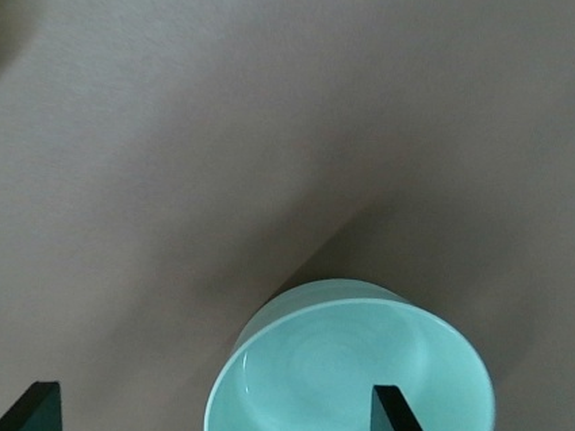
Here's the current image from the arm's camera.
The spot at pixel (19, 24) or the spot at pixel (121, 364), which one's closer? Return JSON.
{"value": "spot at pixel (19, 24)"}
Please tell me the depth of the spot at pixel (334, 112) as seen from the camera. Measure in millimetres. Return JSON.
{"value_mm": 220}
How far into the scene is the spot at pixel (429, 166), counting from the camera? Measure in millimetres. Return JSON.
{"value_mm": 232}
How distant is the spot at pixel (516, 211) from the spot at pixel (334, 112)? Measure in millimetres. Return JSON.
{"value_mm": 95}
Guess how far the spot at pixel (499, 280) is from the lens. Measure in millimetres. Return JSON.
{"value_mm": 253}
